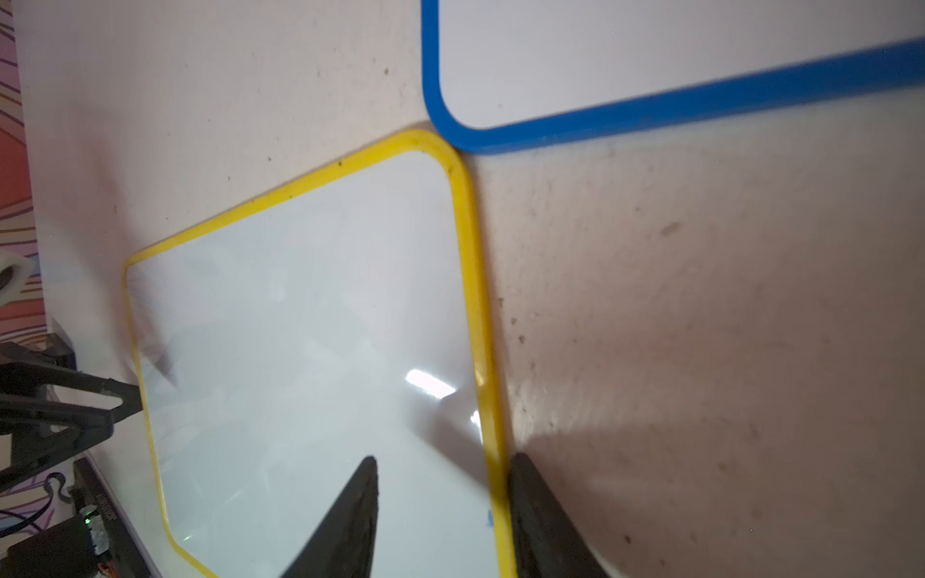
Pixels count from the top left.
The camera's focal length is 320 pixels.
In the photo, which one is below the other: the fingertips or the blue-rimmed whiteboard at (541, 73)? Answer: The fingertips.
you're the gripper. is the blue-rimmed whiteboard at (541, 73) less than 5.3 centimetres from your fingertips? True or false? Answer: False.
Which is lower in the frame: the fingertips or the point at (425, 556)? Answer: The point at (425, 556).
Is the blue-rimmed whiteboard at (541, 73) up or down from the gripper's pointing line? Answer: Up.
